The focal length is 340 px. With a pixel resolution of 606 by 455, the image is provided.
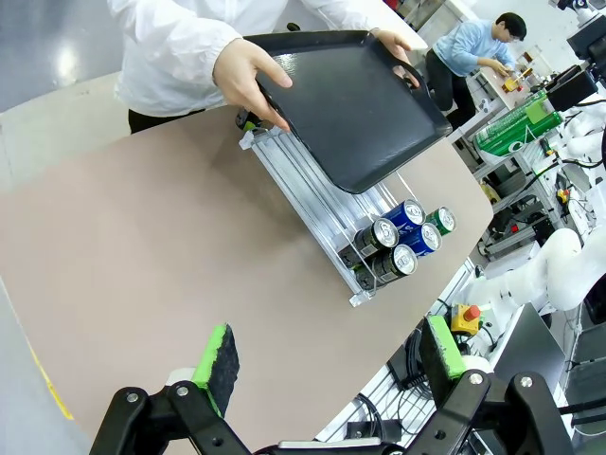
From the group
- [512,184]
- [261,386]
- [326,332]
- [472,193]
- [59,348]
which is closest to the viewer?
[59,348]

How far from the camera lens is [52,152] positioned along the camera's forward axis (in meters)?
1.27

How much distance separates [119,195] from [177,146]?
14.2 centimetres

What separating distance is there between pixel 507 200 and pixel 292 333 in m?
2.11

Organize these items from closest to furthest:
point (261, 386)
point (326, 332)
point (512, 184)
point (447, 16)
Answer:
point (261, 386), point (326, 332), point (512, 184), point (447, 16)

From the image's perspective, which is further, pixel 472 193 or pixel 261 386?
pixel 472 193

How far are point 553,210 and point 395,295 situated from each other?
193.9cm

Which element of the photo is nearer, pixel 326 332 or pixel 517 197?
pixel 326 332

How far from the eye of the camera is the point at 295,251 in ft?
1.99

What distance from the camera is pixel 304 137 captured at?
46.6 centimetres

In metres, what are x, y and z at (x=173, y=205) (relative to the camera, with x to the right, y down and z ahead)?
(-0.210, -0.043, 0.533)

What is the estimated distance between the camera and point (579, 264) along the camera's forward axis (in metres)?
0.66

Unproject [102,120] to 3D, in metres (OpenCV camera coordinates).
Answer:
(-1.000, -0.554, 1.455)

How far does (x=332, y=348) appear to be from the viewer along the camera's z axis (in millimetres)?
565

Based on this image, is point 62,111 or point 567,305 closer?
point 567,305

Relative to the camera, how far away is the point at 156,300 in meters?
0.47

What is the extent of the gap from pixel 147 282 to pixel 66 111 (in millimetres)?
1490

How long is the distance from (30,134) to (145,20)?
4.411ft

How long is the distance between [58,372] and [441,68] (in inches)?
103.99

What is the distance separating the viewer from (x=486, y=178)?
2449 mm

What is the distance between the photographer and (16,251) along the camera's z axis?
381mm

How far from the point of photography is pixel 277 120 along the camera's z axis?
444 mm

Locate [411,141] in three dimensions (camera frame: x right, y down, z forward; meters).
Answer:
(0.200, -0.165, 0.593)
